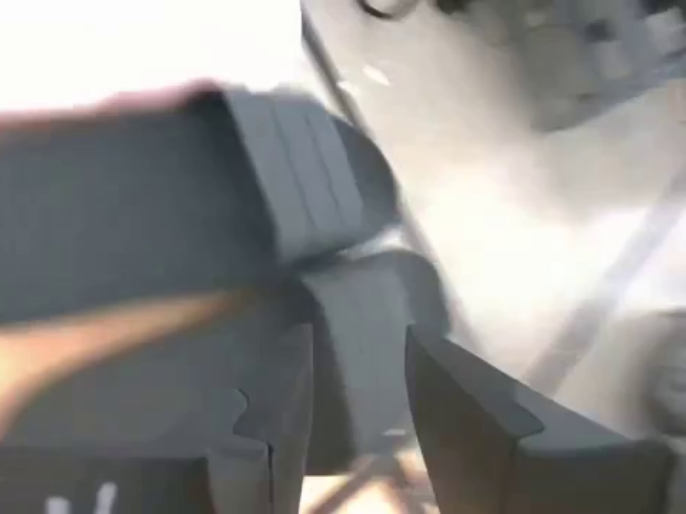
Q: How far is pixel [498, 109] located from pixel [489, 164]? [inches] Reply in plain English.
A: The distance from pixel [498, 109] to pixel [489, 164] is 12.8 inches.
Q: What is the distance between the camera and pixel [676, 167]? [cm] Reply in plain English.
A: From the viewpoint of this photo, pixel [676, 167] is 346.4 centimetres away.
